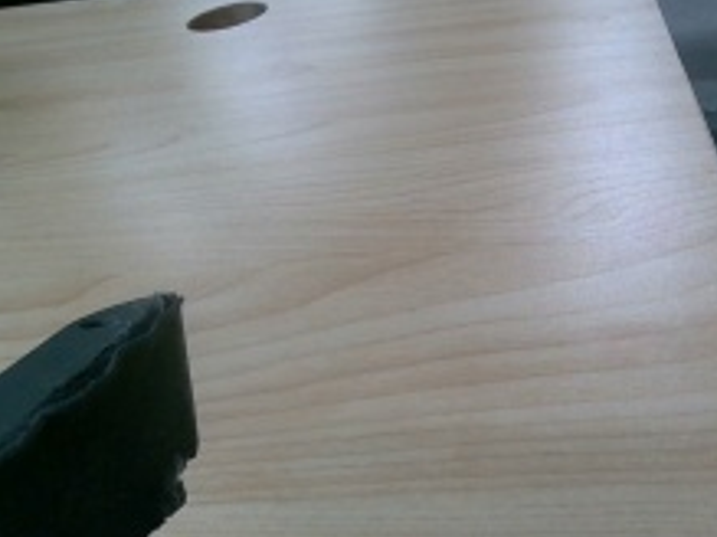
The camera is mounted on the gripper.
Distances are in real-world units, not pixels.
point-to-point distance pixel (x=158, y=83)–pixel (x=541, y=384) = 289 mm
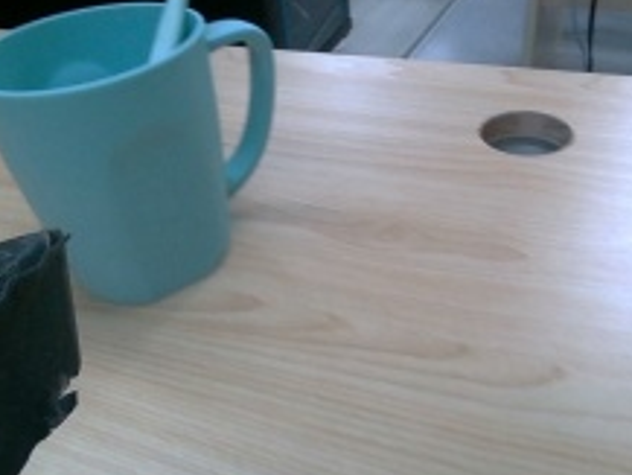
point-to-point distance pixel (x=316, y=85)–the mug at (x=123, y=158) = 225 mm
